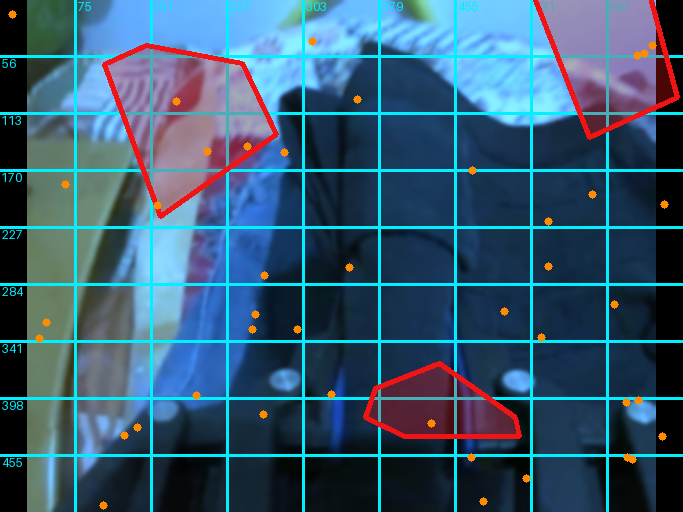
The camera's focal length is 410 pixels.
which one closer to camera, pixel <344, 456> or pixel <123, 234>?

Pixel <344, 456>.

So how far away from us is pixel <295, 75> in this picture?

43.1 cm.

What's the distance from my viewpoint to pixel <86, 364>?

32.8 cm.

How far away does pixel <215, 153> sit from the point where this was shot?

38.4 cm.

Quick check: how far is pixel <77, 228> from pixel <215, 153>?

17.9 cm.

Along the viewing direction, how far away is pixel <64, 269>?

34.3 cm.

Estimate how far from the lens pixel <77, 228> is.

37.3 cm.

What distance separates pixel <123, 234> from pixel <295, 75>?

27.3 cm.

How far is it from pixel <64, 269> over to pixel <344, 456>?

38.8 cm.

